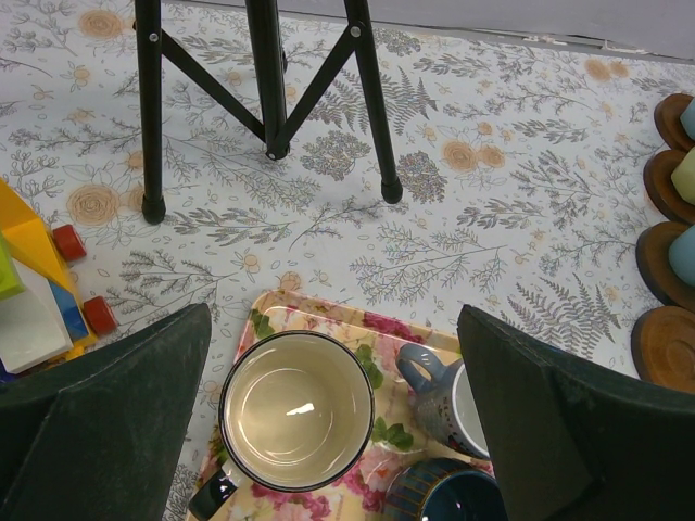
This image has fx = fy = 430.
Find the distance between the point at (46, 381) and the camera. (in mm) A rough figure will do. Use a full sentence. The estimated depth of the point at (46, 381) from the camera is 80 mm.
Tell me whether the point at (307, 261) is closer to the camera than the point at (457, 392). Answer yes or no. No.
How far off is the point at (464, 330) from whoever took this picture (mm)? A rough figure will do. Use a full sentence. The z-distance from the camera to the point at (464, 330) is 146 mm.
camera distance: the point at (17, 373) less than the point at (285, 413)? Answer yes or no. Yes.
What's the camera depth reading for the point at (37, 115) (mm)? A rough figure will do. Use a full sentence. From where the picture was taken, the point at (37, 115) is about 368 mm away.
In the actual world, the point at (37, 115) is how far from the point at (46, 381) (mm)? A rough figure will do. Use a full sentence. The point at (46, 381) lies at a distance from the point at (37, 115) of about 387 mm.
